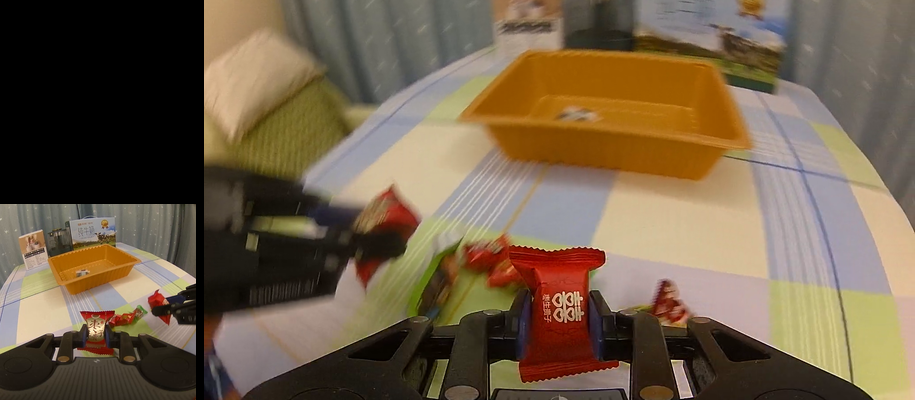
In camera coordinates, the red jujube snack pack at (96, 323) has a depth of 145 millimetres.
Given point (187, 344) and the orange tray at (69, 285), the farther one from the lens is the orange tray at (69, 285).
Measured from the camera, point (175, 322) is 221 millimetres away.
